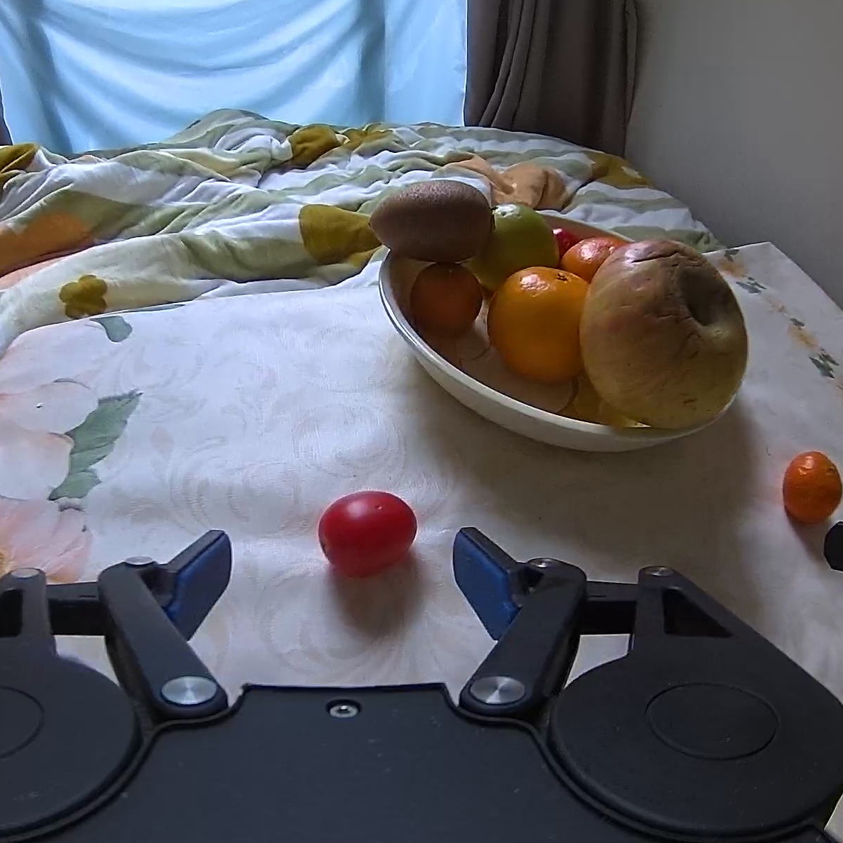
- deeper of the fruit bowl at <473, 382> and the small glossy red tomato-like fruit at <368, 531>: the fruit bowl
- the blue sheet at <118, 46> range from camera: 1.015 m
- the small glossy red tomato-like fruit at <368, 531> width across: 0.033 m
